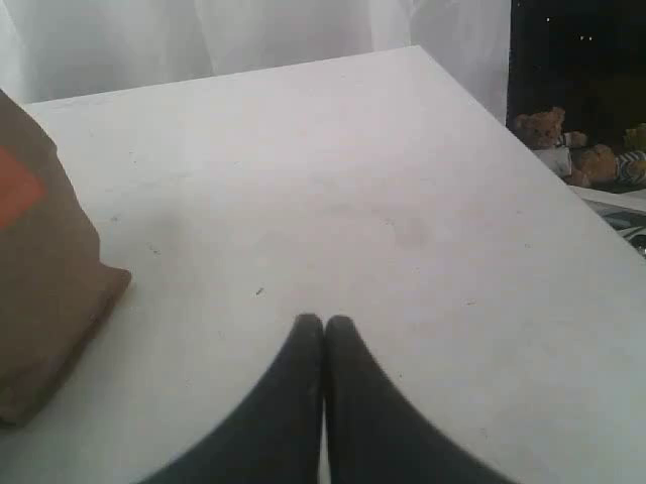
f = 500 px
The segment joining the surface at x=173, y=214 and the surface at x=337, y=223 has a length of 148 millimeters.
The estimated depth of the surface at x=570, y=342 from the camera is 291 millimeters.
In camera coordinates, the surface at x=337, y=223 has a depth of 404 millimeters.
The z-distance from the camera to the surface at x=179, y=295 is 357 millimeters.
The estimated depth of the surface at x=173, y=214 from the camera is 438 millimeters.
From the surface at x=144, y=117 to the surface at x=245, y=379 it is 422 millimeters.
